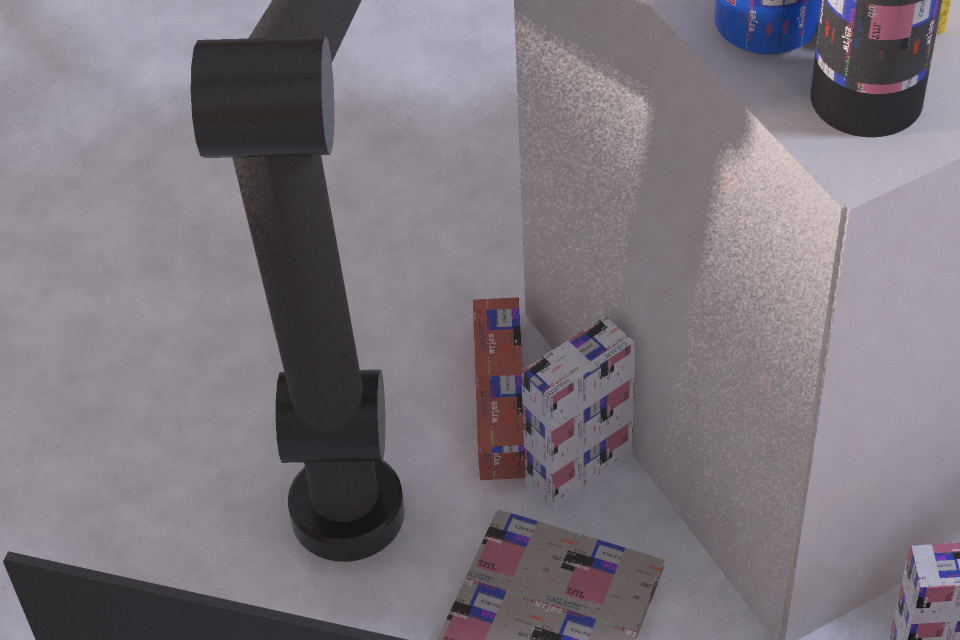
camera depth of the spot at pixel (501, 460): 5.9 ft
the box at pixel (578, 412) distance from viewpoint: 5.6 ft
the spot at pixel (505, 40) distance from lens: 7.2 ft
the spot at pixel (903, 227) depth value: 4.3 ft
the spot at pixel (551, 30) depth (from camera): 5.2 ft
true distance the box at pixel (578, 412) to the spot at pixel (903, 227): 1.5 ft
